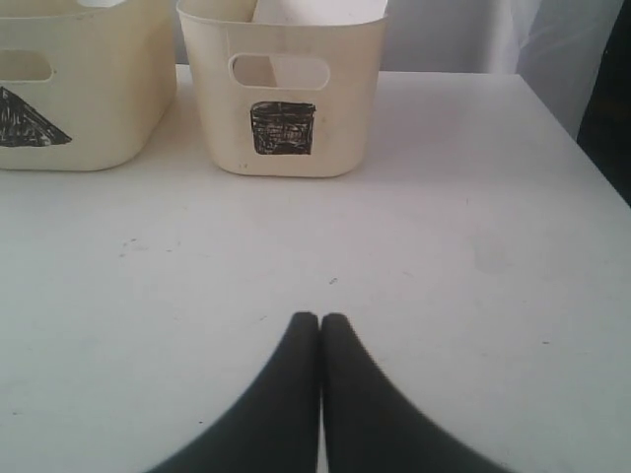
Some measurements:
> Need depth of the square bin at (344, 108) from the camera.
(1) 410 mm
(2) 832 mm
(1) 410 mm
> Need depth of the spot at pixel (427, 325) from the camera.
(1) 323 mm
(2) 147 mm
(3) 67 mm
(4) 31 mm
(1) 323 mm
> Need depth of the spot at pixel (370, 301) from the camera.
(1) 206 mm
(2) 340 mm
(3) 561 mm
(2) 340 mm
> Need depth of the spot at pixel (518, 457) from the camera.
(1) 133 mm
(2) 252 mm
(2) 252 mm
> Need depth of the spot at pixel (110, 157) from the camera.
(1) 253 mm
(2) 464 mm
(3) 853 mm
(2) 464 mm
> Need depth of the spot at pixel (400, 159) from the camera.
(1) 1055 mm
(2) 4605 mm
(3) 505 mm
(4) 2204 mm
(3) 505 mm
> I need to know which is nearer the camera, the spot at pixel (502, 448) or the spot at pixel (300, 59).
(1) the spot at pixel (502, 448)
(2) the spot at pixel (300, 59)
(1) the spot at pixel (502, 448)
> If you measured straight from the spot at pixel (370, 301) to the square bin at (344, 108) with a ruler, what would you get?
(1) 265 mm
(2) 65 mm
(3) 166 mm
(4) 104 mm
(3) 166 mm
